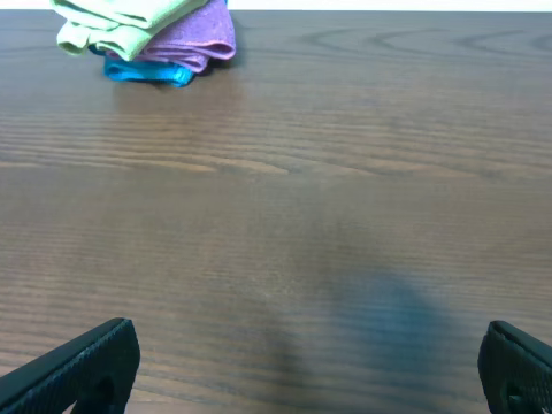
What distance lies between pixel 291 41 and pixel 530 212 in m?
0.35

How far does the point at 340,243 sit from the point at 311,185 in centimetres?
6.2

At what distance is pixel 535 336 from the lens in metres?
0.21

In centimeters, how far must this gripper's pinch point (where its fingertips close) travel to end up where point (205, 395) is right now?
13.7

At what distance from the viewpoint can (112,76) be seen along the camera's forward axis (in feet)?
1.43

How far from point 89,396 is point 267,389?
13.9 centimetres

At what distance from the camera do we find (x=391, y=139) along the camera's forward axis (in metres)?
0.34

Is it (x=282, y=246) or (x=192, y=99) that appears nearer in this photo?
(x=282, y=246)

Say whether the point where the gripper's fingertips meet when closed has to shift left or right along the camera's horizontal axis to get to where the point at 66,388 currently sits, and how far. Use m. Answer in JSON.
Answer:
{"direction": "left", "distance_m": 0.046}

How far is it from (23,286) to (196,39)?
274 millimetres

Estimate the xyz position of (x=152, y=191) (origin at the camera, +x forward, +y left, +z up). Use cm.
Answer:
(31.5, 10.0, 1.3)

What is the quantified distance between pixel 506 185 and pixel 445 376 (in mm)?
171

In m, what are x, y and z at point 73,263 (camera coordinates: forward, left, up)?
(0.272, 0.141, -0.040)

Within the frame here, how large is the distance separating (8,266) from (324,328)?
0.736 ft

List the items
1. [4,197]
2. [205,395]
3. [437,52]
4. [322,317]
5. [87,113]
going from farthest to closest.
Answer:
[437,52], [87,113], [4,197], [322,317], [205,395]

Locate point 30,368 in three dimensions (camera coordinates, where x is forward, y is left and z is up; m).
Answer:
(0.070, 0.044, -0.029)

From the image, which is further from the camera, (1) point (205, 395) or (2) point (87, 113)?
(2) point (87, 113)

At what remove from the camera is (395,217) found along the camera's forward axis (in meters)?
0.28

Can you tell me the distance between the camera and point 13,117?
40.3cm

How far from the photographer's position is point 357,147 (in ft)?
1.09

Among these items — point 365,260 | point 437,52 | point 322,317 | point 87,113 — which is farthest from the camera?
point 437,52

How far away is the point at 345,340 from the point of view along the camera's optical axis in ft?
0.71

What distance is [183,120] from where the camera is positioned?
1.242 ft

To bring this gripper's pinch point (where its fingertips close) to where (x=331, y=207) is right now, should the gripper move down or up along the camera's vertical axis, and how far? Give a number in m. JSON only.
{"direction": "up", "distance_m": 0.033}

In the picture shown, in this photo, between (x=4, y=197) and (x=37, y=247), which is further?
(x=4, y=197)

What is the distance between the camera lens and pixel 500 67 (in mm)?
409

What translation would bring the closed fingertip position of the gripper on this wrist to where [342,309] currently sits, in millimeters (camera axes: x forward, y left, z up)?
(136, -35, -30)
